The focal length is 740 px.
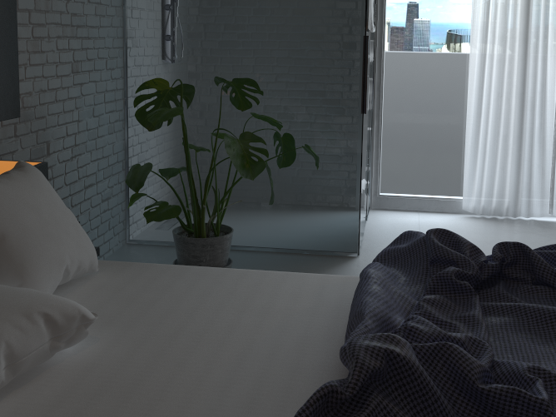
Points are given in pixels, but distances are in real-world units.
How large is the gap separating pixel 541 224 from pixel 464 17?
155 cm

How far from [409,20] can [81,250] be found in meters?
3.47

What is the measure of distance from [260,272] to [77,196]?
1.55m

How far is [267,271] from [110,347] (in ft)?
2.47

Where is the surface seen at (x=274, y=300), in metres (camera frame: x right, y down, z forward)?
(-0.01, 0.29, 2.35)

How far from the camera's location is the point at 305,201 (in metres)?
4.28

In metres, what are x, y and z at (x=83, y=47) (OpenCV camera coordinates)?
(-0.99, -0.82, 3.73)

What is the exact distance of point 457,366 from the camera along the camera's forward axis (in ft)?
5.13

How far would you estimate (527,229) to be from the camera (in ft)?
16.2

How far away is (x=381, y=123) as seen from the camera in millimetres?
5290

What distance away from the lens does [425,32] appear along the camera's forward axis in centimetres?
513

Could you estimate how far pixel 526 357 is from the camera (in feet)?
5.89

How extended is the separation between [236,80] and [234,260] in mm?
1076

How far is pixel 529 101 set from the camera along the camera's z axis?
5.02 m

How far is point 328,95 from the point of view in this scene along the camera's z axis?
13.5 ft

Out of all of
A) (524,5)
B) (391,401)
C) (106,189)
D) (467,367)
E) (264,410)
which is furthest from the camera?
(524,5)

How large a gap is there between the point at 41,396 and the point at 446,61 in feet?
13.4

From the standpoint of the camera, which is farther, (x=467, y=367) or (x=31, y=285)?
(x=31, y=285)

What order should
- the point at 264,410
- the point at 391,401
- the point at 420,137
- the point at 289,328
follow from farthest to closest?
1. the point at 420,137
2. the point at 289,328
3. the point at 264,410
4. the point at 391,401

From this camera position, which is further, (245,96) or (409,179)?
(409,179)

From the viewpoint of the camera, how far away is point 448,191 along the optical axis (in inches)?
211

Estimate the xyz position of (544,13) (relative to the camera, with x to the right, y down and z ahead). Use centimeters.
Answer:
(182, -132, 484)

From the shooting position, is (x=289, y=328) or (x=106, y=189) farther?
(x=106, y=189)
